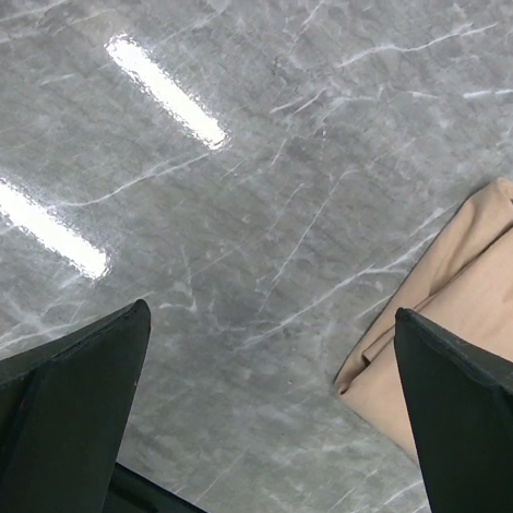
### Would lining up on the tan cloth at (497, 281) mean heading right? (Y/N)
Y

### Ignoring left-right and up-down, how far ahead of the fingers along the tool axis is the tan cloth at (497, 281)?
approx. 13 centimetres

